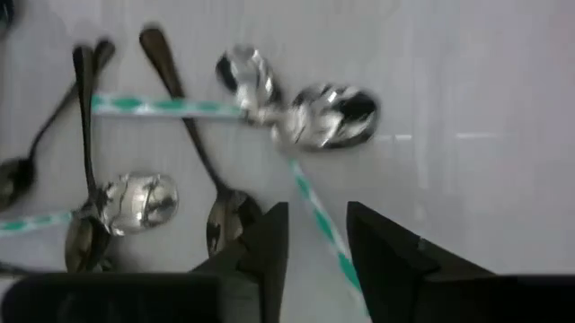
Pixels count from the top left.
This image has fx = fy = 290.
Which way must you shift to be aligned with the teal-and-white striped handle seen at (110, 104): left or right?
Left.
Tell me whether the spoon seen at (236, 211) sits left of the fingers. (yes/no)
yes
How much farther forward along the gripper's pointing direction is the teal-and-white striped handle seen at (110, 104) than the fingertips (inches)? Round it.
4 in.
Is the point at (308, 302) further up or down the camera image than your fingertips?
The point at (308, 302) is further down in the camera image.
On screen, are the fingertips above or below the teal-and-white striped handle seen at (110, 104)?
In the photo, the fingertips are below the teal-and-white striped handle seen at (110, 104).
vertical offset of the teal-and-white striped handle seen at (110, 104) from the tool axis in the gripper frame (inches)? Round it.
Shift 1 in up.
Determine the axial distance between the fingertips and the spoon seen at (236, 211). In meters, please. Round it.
Roughly 0.05 m ahead of the tips.
